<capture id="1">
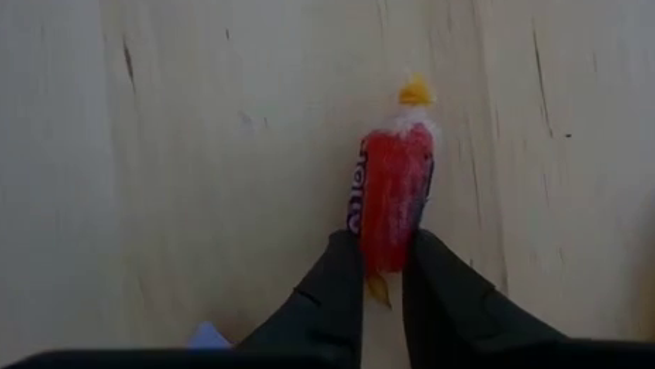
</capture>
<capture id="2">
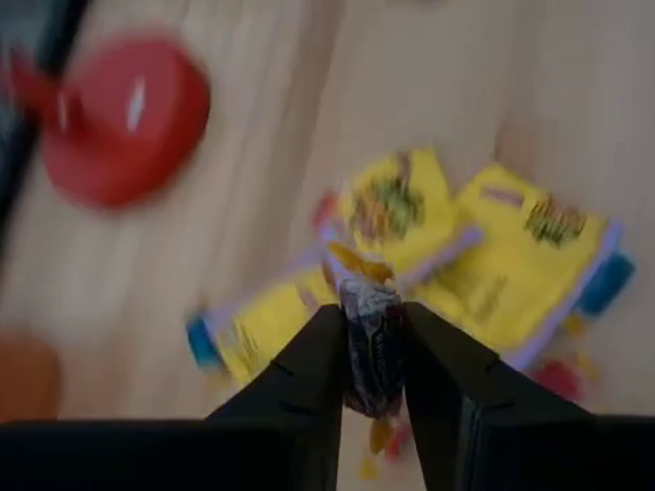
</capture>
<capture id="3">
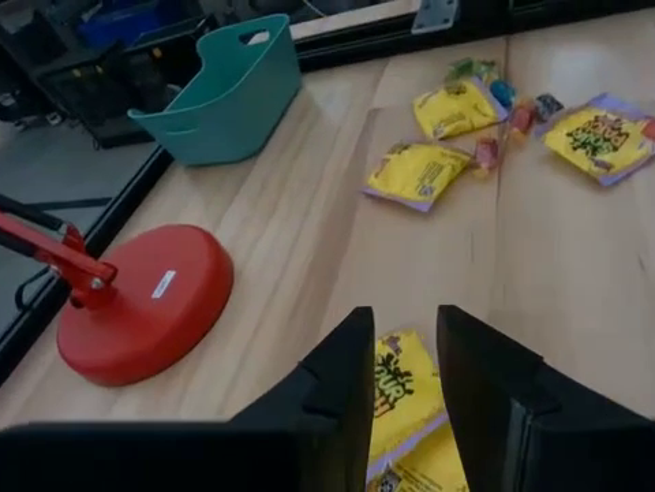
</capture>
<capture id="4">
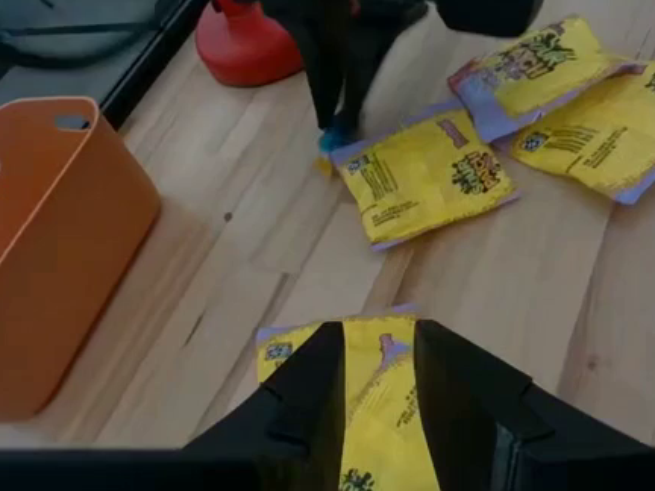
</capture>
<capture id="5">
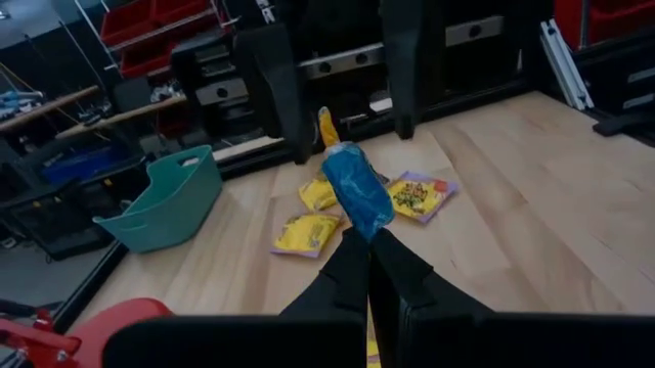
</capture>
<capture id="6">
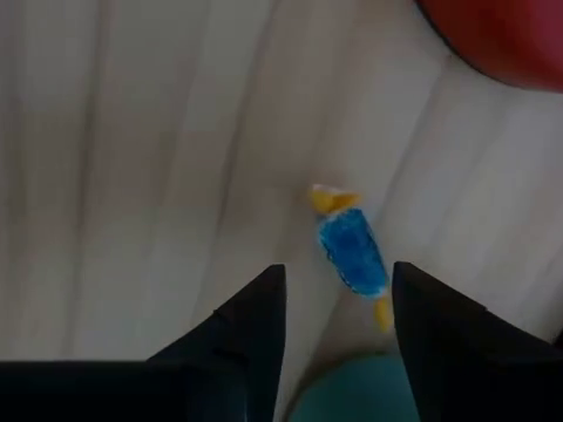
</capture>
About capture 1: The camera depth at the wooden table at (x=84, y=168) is 10.6 centimeters.
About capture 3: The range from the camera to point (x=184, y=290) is 34.3 centimeters.
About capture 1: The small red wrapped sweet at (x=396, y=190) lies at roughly 9.8 centimeters from the camera.
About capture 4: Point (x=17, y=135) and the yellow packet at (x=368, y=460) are 33.9 centimeters apart.
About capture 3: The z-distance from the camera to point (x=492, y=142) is 36.0 centimeters.
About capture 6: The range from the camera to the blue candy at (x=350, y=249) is 12.4 centimeters.
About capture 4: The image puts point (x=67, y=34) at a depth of 292.3 centimeters.
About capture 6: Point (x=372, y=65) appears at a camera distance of 11.1 centimeters.
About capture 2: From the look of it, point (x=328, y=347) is 8.0 centimeters from the camera.
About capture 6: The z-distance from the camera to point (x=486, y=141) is 13.1 centimeters.
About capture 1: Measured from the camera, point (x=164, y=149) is 10.7 centimeters away.
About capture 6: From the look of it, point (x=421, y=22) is 10.9 centimeters from the camera.
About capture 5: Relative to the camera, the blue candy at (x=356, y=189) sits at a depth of 10.2 centimeters.
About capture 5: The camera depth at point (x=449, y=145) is 50.4 centimeters.
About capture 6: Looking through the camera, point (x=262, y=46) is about 10.2 centimeters away.
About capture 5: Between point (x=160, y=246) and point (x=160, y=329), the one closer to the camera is point (x=160, y=329).
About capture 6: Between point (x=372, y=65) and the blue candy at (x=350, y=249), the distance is 5.7 centimeters.
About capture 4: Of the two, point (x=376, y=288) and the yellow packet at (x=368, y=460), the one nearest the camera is the yellow packet at (x=368, y=460).
